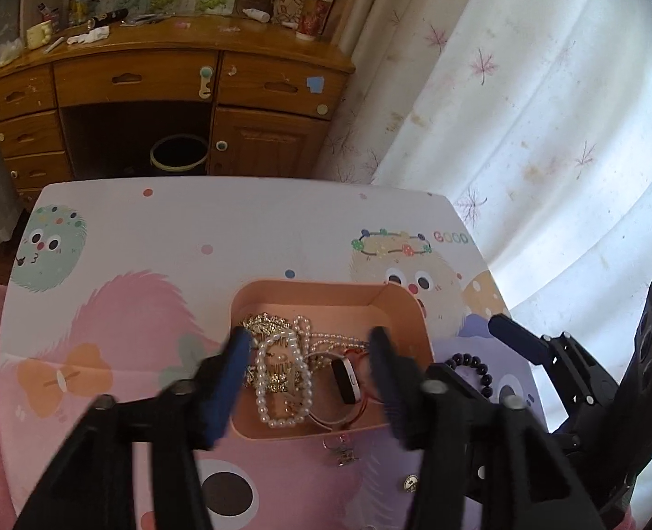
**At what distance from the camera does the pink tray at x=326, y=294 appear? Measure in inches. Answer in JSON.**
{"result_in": 10.6}

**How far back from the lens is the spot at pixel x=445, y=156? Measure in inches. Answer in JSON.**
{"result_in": 19.0}

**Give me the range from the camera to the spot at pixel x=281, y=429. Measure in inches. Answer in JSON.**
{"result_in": 8.2}

